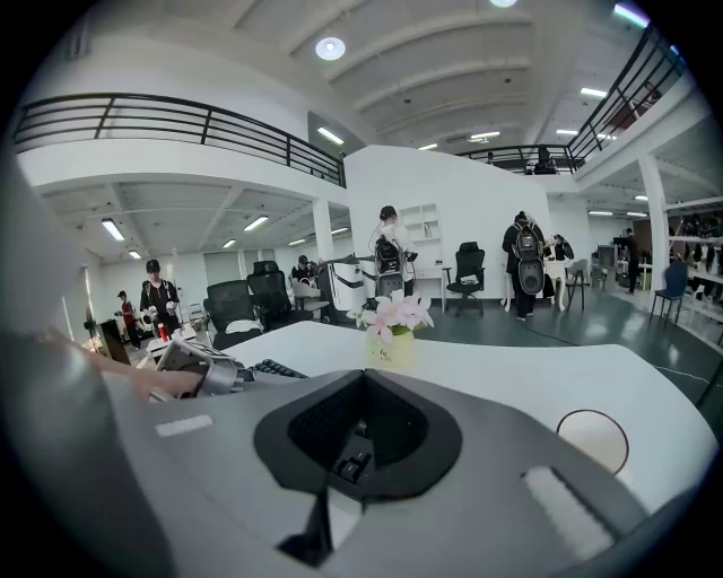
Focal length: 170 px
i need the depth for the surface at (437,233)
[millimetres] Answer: about 2794 mm
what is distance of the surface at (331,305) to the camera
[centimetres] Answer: about 270.8 cm
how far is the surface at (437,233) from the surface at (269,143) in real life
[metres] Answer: about 3.347 m
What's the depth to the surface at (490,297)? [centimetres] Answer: about 258.3 cm
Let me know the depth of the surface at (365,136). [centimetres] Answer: about 434.8 cm
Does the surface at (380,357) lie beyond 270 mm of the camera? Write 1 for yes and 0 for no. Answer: 1
